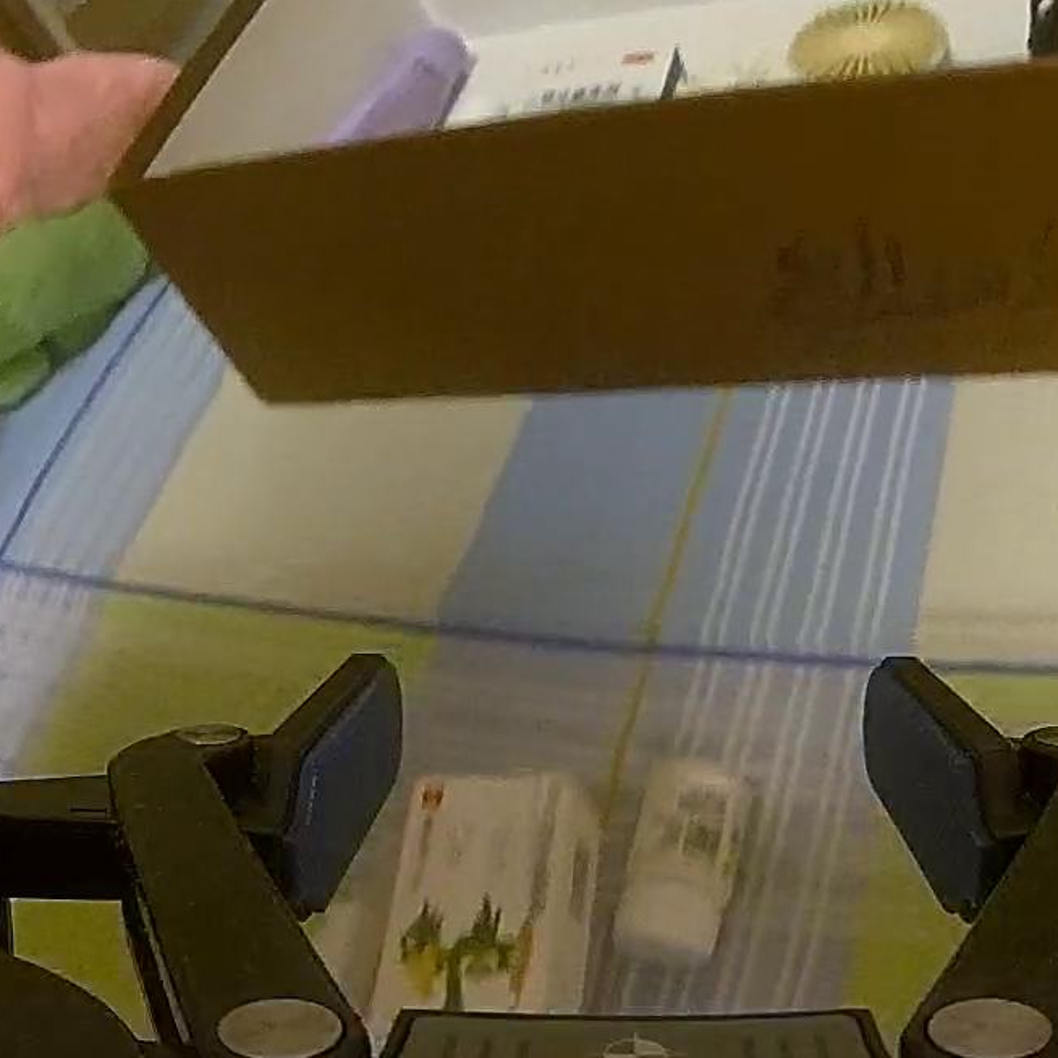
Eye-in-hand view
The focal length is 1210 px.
Find the true width of the small white bottle near (685,853).
a. 2.6 centimeters b. 1.4 centimeters c. 0.8 centimeters d. 0.4 centimeters

a

I'd like the distance from the camera to the brown box near (990,211).
a. 67.5 centimeters b. 32.0 centimeters

b

Find the depth of the small white bottle near (685,853).
a. 27.9 centimeters b. 12.3 centimeters c. 8.1 centimeters d. 18.5 centimeters

a

